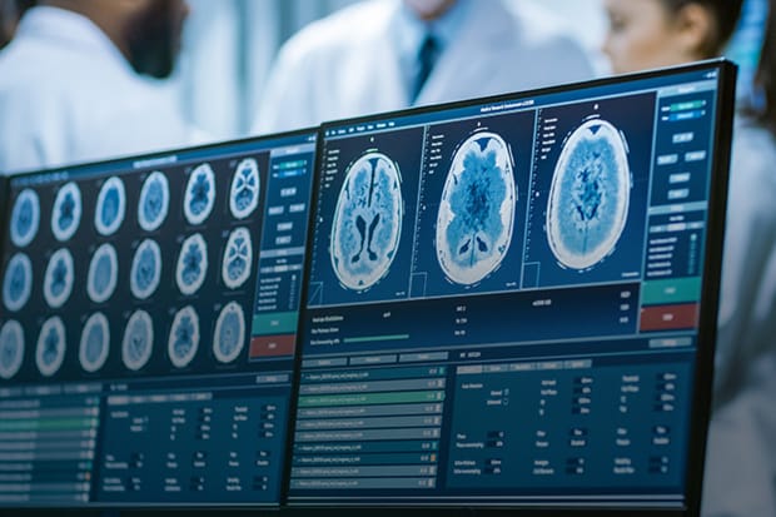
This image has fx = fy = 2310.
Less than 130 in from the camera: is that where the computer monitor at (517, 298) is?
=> yep
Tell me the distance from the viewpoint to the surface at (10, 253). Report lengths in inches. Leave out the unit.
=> 84.0
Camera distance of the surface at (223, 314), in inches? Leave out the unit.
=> 76.1
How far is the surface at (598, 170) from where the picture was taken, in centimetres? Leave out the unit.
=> 173.6
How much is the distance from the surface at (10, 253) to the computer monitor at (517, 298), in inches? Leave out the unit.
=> 23.1
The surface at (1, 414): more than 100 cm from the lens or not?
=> yep
